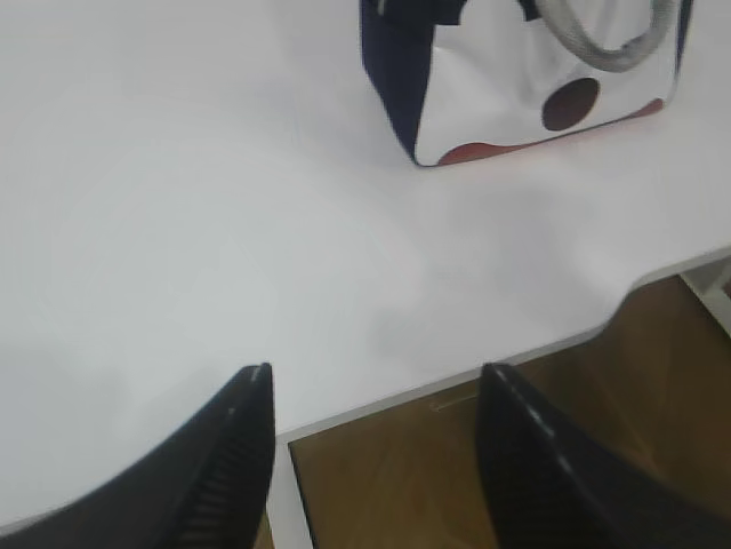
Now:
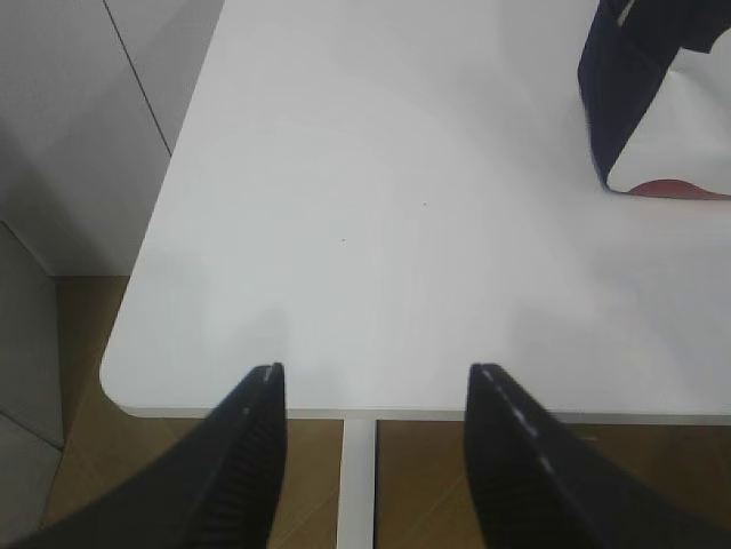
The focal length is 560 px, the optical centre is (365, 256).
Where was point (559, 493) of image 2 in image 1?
on the gripper
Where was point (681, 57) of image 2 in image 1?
[439, 33]
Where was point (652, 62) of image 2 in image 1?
[418, 43]
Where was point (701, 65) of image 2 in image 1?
[458, 37]
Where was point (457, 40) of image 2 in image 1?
[244, 57]
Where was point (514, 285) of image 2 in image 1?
[361, 279]
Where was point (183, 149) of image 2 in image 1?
out of view
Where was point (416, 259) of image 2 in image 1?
[261, 282]
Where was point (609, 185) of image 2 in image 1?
[418, 162]
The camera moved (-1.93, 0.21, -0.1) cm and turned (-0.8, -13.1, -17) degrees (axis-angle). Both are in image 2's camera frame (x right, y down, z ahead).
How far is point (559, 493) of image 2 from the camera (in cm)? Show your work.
In image 1: it moves with the camera, so can't triangulate
Estimated depth ≈ 7.2 cm
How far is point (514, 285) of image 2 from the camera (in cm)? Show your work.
In image 1: (361, 279)
Lens distortion: small
Without the rotation = (361, 279) rotated by (0.8, 13.1, 17) degrees = (484, 289)
Parallax in x = 484 − 514 = -30 px
Pixels from centre = 484 − 365 = 119 px
Depth = (focal length × move right − pixels from centre × move ahead) / parallax = (560 × (-1.93) − 119 × (-0.1)) / (-30) = (-1080.8 − (-11.9)) / (-30) = -1068.9 / (-30) = 35.6 cm
